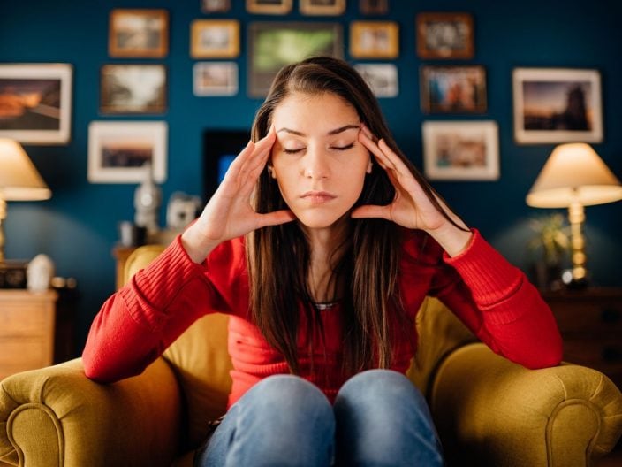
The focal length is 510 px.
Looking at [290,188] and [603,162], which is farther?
[603,162]

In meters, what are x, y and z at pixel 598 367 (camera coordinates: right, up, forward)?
(1.37, -0.64, 2.46)

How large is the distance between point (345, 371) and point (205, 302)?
0.34 meters

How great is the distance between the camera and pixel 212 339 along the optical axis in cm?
142

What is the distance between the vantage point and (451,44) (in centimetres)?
322

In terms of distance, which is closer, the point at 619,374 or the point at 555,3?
the point at 619,374

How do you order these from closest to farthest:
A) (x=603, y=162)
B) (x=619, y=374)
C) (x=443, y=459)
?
(x=443, y=459) → (x=619, y=374) → (x=603, y=162)

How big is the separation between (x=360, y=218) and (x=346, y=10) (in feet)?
8.09

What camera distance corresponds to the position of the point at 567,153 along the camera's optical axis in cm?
275

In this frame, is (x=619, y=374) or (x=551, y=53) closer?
(x=619, y=374)

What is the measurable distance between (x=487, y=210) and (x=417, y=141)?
1.98 feet

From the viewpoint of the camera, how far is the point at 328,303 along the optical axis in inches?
45.5

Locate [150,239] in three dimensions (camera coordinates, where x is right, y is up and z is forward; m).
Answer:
(-0.84, -0.03, 2.70)

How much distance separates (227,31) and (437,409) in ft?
8.64

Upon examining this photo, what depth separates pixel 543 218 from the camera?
318 cm

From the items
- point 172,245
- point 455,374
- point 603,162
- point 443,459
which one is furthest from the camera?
point 603,162

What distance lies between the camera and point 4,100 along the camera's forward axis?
3.09m

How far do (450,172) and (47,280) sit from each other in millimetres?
2331

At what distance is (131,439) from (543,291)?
2.12m

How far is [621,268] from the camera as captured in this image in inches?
127

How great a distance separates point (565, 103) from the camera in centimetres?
324

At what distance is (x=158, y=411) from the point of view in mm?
1133

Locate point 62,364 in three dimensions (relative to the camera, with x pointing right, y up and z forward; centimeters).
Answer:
(-50, -26, 103)
